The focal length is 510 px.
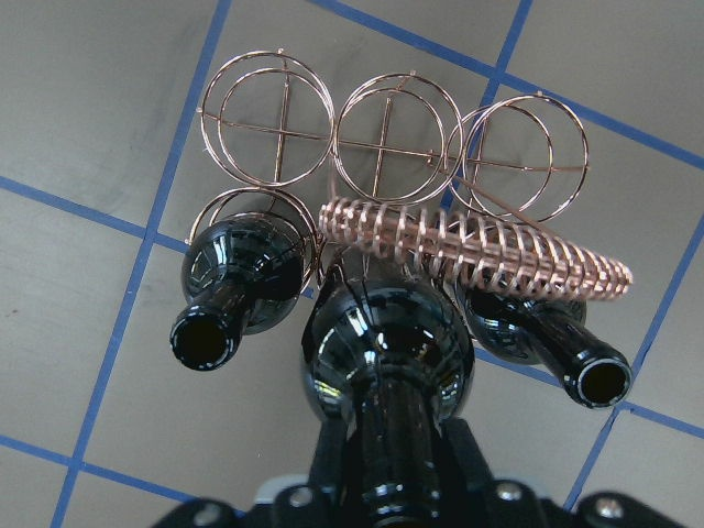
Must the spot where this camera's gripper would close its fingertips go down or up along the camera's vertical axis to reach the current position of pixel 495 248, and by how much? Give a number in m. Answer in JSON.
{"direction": "up", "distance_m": 0.064}

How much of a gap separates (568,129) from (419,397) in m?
0.375

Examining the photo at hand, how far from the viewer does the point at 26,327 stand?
0.463 meters

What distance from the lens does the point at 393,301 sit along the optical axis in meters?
0.193

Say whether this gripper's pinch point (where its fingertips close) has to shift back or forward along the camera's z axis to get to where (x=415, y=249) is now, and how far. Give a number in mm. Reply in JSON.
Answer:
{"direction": "back", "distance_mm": 18}

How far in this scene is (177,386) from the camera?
479mm

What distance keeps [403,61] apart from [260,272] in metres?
0.250

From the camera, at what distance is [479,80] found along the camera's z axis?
0.440 m

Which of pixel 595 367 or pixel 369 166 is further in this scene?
pixel 369 166

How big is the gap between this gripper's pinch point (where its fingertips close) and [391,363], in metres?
0.028

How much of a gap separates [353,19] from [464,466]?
15.56 inches

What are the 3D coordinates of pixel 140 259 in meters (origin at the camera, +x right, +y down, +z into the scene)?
(-0.196, -0.002, 0.456)

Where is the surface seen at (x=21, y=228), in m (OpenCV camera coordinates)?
(-0.297, -0.029, 0.446)

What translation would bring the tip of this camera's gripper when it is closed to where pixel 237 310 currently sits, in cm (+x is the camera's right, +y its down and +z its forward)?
(-6.5, -3.8, 6.8)

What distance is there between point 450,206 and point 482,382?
0.570ft

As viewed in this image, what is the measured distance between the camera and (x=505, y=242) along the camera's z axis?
143 mm

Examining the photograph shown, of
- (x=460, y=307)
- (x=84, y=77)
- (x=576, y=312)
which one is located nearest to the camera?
(x=576, y=312)

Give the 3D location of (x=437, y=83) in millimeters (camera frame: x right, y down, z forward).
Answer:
(68, -154, 439)

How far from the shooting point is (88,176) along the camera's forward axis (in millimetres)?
440

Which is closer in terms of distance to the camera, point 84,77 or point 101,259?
point 84,77

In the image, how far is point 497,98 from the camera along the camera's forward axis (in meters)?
0.443

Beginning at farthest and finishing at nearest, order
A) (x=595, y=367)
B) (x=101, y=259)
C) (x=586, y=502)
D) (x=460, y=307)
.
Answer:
(x=101, y=259)
(x=460, y=307)
(x=595, y=367)
(x=586, y=502)

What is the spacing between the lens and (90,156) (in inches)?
17.22

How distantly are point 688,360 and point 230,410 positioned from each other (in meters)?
0.448

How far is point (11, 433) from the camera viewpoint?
48.1cm

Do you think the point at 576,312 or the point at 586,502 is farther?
the point at 576,312

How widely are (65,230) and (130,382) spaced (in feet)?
0.494
